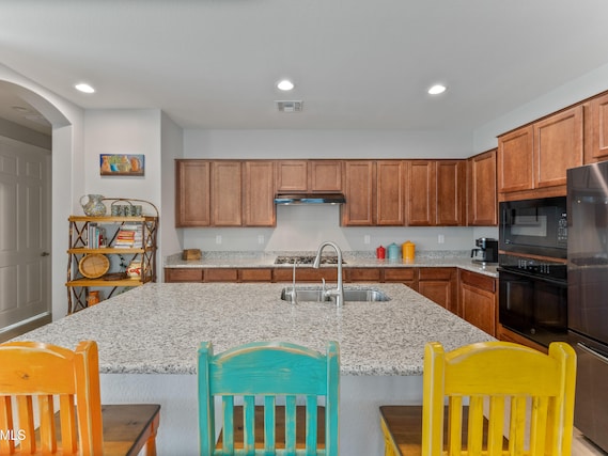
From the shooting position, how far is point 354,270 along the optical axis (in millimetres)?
3834

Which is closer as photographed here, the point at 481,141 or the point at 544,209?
the point at 544,209

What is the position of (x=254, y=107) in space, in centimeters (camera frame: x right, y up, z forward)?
(-51, 124, 348)

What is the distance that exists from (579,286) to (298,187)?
2853 millimetres

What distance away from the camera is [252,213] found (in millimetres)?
4161

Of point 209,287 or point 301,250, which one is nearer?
point 209,287

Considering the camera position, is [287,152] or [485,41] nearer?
[485,41]

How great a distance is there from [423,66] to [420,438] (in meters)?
2.52

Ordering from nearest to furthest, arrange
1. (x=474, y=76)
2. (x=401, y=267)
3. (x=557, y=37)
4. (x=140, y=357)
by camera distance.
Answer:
1. (x=140, y=357)
2. (x=557, y=37)
3. (x=474, y=76)
4. (x=401, y=267)

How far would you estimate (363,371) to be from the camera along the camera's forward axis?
41.7 inches

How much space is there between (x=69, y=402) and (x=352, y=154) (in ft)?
13.3

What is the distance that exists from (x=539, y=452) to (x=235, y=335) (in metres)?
0.98

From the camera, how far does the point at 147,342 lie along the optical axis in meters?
1.25

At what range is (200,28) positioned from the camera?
2.08 metres

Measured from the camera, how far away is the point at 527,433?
219 cm

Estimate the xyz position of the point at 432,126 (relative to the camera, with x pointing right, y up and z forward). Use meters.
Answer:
(1.60, 1.27, 4.31)

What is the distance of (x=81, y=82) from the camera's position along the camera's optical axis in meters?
2.87

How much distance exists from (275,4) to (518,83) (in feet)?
7.60

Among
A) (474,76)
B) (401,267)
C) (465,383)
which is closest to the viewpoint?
(465,383)

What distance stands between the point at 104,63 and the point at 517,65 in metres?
3.16

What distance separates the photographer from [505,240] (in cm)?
309

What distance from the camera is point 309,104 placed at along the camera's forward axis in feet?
11.2

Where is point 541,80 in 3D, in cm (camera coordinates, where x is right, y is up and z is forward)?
(201, 125, 296)
